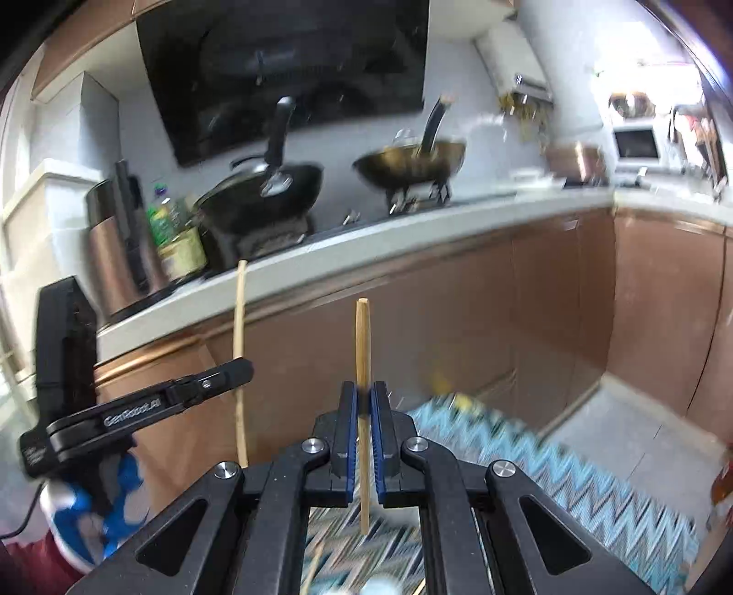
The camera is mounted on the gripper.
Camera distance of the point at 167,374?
roughly 369 millimetres
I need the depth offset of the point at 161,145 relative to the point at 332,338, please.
roughly 215 millimetres
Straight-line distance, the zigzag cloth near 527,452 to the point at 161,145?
roughly 1287 millimetres
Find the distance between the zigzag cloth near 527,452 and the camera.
roughly 346 millimetres
